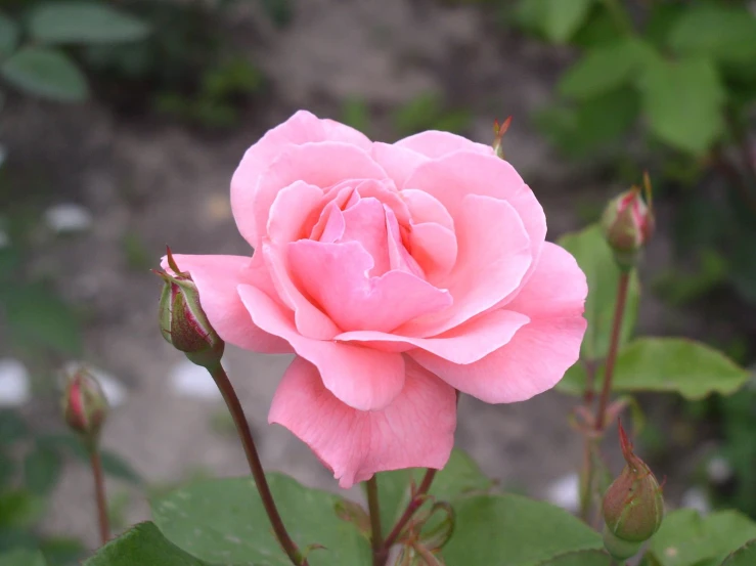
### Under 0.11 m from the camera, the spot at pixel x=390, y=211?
no

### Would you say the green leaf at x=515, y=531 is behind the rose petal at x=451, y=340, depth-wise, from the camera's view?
yes

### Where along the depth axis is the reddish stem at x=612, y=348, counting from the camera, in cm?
It's 31.3 cm away.

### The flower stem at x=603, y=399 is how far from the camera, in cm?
It's about 32.4 cm away.

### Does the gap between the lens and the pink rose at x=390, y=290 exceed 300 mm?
no

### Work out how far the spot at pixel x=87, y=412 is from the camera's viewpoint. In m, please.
Roughly 0.326 m from the viewpoint.

